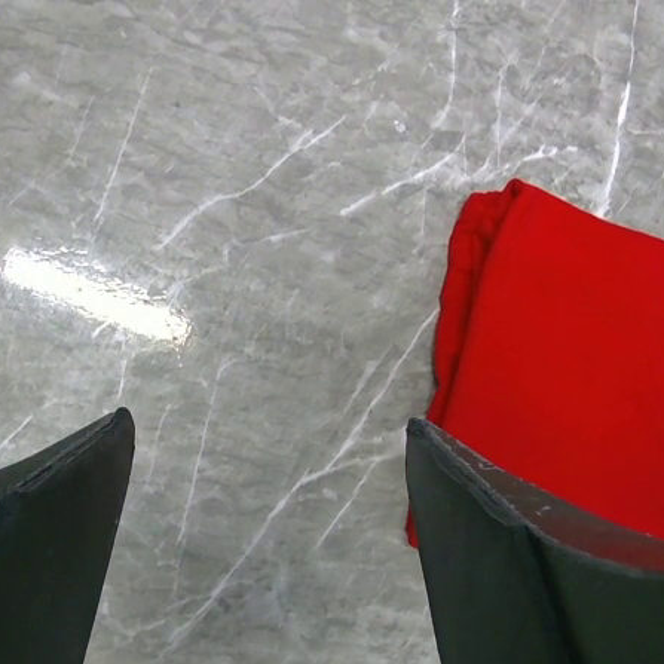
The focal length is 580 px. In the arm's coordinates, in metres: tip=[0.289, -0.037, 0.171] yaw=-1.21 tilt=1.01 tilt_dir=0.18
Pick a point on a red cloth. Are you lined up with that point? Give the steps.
Red cloth: at (600, 345)
Spot straight below the gripper: (197, 423)
Error right in the image ≈ 0.241 m
Error up in the image ≈ 0.049 m
Image right, in the arm's axes = (cos(yaw), sin(yaw)) = (cos(-1.21), sin(-1.21)) = (0.353, -0.936)
Image up, in the arm's axes = (-sin(yaw), cos(yaw)) = (0.936, 0.353)
Move = error right × image right + error up × image up = 0.241 × (0.353, -0.936) + 0.049 × (0.936, 0.353) = (0.131, -0.208) m
Goal = tip + move = (0.289, -0.037) + (0.131, -0.208) = (0.420, -0.245) m
Distance to move = √(0.131² + (-0.208)²) = 0.246 m
Lined up (within 0.02 m)? 0.246 ≥ 0.02, so no
